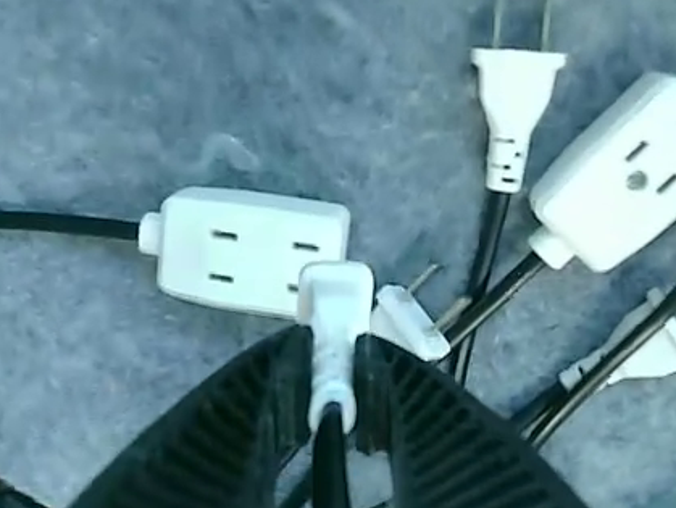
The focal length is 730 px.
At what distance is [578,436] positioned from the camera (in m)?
0.223

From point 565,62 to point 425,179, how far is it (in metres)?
0.050

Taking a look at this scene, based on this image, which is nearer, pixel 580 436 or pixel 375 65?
pixel 375 65

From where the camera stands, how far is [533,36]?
193 mm

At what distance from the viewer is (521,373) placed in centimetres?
21.9

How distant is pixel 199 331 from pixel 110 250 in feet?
0.113

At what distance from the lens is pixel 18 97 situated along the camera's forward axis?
0.206m

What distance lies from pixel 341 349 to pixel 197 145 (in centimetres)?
9.6

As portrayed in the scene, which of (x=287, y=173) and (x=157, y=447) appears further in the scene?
(x=287, y=173)

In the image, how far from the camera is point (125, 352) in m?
0.222

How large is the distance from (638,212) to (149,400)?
0.151 meters

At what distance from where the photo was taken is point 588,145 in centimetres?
18.5

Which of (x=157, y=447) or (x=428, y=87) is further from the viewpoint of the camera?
(x=428, y=87)

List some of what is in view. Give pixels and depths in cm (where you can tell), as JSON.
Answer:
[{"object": "white rectangular outlet block", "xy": [234, 245], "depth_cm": 19.4}, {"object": "white square outlet", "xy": [633, 178], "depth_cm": 18.3}, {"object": "black cord", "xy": [334, 305]}]

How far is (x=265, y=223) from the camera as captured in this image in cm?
19.2

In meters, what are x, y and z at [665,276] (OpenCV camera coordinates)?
(0.097, 0.007, 0.209)

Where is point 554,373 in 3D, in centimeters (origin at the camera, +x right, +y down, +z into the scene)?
(6.6, 3.6, 21.9)

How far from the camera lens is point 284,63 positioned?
0.199 metres
